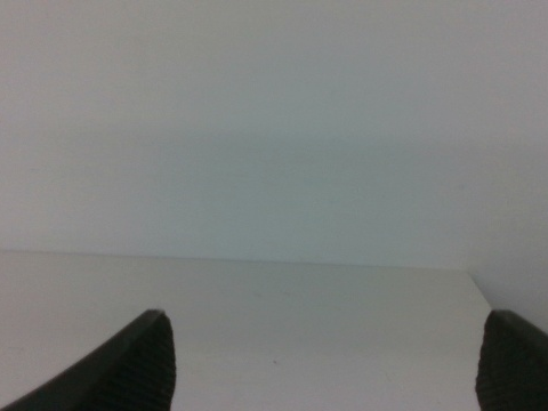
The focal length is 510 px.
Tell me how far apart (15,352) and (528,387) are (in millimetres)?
482

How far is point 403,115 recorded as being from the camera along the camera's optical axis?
0.605 metres

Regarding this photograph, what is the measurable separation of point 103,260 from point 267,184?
23.2 centimetres

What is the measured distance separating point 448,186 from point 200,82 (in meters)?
0.324

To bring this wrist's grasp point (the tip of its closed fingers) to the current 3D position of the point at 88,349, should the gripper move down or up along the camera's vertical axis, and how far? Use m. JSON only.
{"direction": "down", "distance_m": 0.099}

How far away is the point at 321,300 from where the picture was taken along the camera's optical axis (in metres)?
0.580

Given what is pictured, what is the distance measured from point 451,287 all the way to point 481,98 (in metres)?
0.227

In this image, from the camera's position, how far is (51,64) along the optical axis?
1.994 ft

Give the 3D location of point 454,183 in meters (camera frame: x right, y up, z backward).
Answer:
(0.223, 0.027, -0.628)

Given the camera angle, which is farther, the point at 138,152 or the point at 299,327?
the point at 138,152

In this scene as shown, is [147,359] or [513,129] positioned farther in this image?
[513,129]

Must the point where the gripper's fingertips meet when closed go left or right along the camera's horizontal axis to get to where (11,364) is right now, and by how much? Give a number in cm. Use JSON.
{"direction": "left", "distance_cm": 23.8}

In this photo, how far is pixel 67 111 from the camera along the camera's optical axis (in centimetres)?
62.4

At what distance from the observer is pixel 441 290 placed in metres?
0.614

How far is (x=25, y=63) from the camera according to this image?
1.998ft

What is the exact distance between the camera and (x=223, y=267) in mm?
658

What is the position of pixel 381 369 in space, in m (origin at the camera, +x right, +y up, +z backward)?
(0.096, -0.146, -0.456)

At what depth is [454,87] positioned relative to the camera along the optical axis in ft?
1.941

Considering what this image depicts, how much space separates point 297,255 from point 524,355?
1.892 feet

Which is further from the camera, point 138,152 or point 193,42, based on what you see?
point 138,152

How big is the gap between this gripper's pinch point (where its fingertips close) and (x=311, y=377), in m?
0.345

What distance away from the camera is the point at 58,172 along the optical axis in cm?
64.9

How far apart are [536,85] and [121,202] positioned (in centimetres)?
51.6

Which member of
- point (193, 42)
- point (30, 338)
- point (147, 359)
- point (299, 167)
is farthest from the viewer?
point (299, 167)

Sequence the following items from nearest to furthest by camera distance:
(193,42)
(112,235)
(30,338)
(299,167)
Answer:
(30,338), (193,42), (299,167), (112,235)

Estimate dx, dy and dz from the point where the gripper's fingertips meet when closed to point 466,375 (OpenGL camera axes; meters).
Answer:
(0.157, -0.117, -0.331)

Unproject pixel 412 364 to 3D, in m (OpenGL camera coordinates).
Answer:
(0.126, -0.145, -0.464)
